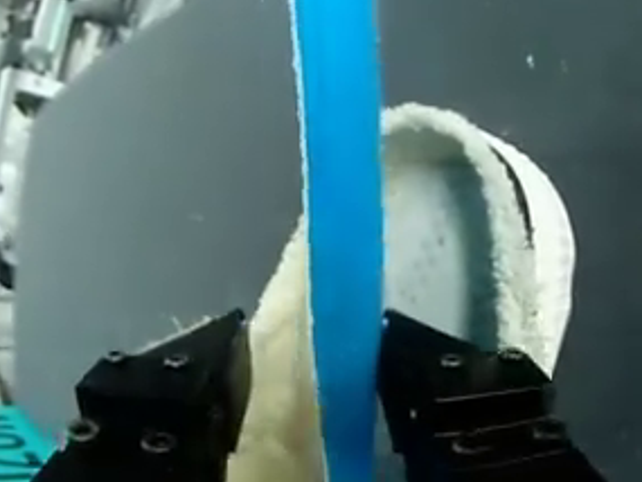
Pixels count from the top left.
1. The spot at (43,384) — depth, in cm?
Estimated at 44.4 cm.
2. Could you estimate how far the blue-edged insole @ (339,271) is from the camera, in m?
Looks like 0.081 m.
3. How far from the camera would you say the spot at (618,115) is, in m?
It's 0.130 m away.
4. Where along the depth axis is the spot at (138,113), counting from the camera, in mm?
Depth: 335 mm.
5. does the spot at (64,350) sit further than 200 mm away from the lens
Yes
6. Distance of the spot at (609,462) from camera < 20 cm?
Yes
